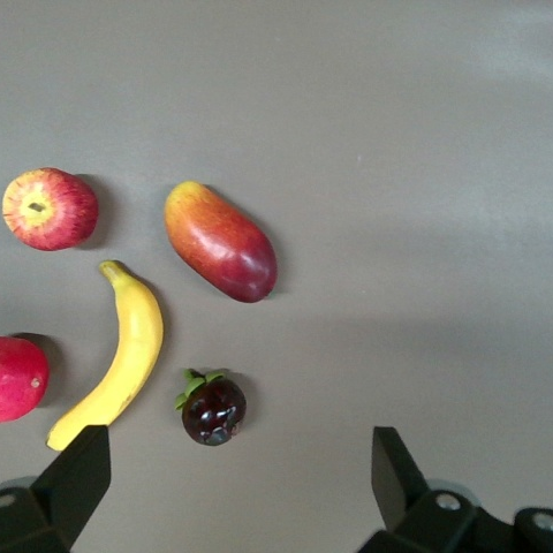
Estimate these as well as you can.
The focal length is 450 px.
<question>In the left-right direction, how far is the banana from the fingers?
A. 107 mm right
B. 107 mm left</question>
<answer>B.</answer>
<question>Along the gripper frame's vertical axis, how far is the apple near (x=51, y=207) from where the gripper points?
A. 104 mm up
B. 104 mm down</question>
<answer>A.</answer>
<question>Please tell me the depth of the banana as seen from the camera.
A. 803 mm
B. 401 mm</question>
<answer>B.</answer>
